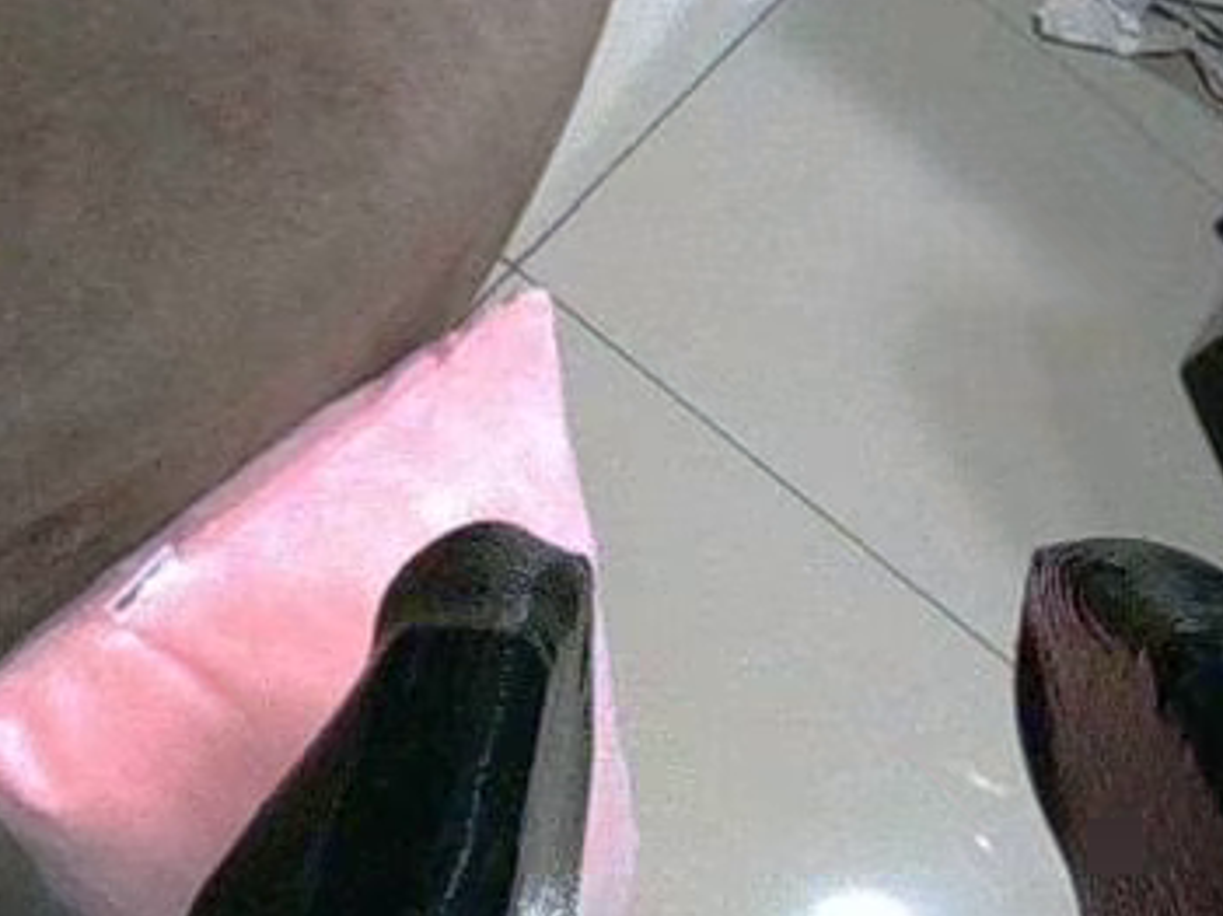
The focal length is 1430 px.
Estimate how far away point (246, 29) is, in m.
0.469
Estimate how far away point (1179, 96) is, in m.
1.322
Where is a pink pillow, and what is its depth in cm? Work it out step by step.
Position in the image: (333, 585)
Edges: (34, 857), (556, 356)
Size in the image = √((556 - 34)² + (857 - 356)²) = 724 px
Actual size ≈ 25.3 cm
Depth = focal length · actual size / size in the image = 1430 · 25.3 / 724 = 50.0 cm
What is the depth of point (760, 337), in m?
1.015
